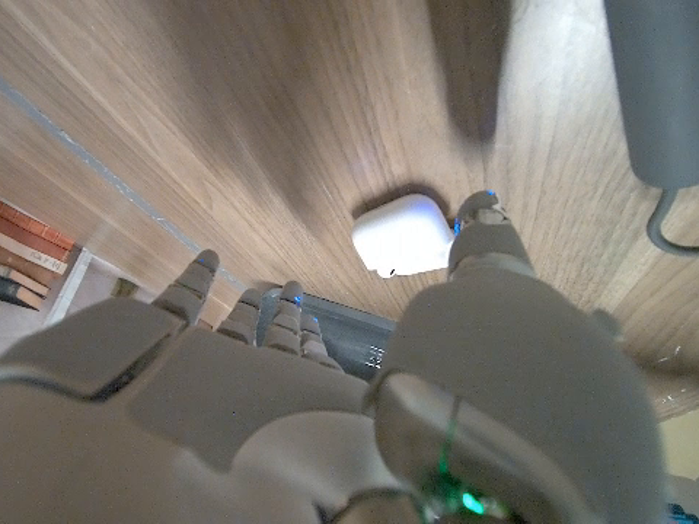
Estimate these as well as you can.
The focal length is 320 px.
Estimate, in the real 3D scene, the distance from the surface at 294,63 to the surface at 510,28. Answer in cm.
Somewhere around 7.8 cm.
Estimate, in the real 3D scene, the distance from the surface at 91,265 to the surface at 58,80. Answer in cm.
Somewhere around 39.5 cm.
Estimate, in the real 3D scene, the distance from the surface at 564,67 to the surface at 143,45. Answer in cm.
Somewhere around 17.2 cm.
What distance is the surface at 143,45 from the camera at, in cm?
14.4 cm or so.
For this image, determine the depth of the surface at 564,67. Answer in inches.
About 4.7 in.
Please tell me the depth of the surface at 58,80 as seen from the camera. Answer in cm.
17.3 cm from the camera.
